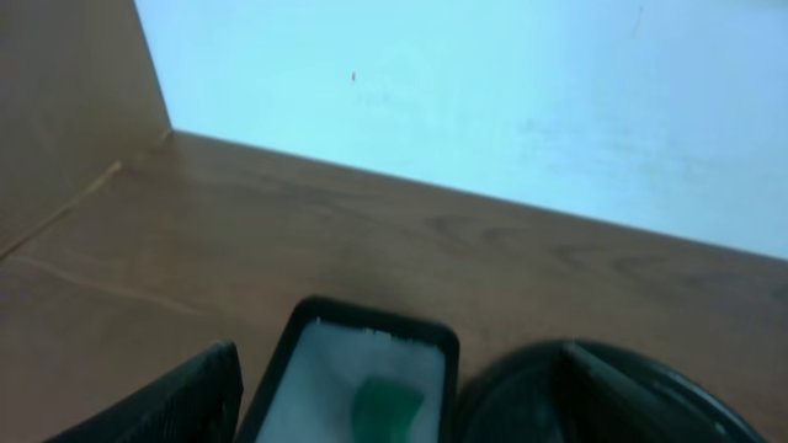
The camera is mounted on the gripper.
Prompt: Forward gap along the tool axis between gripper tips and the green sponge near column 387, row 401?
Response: 19.9 centimetres

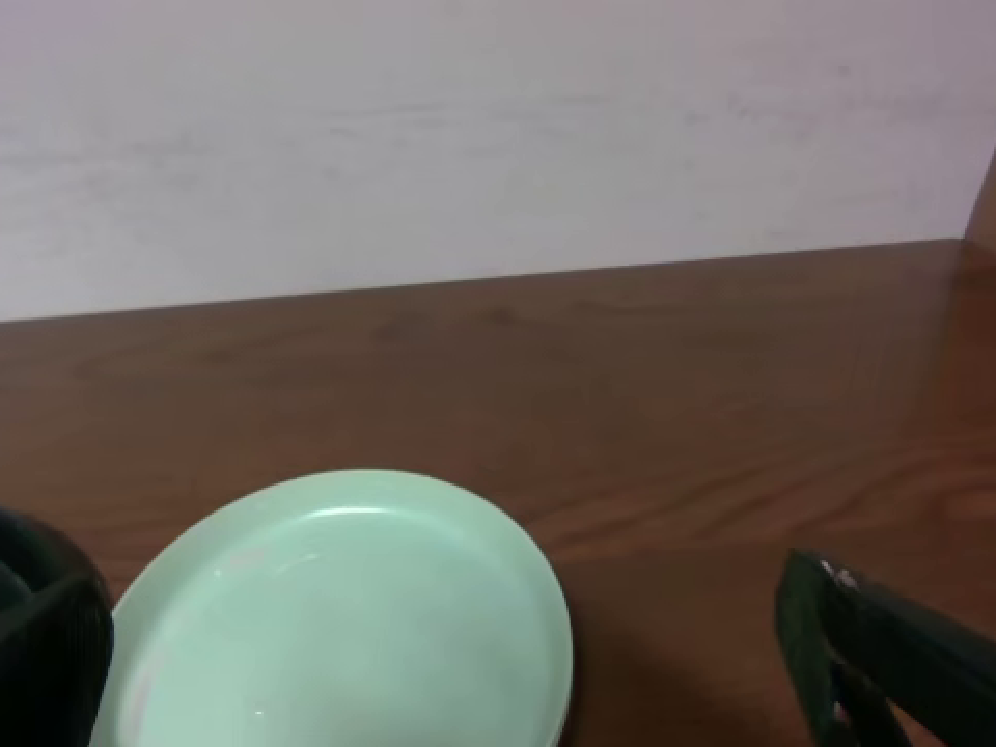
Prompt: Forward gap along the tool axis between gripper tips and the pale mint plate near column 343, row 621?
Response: 15.2 centimetres

